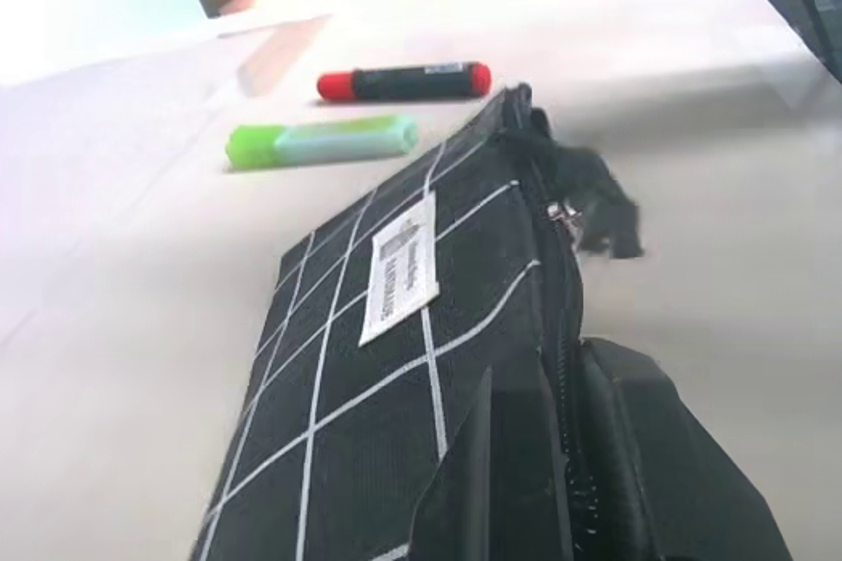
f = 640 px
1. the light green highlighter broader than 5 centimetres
No
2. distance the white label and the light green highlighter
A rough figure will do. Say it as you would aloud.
Twenty-four centimetres
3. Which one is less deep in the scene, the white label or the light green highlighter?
The white label
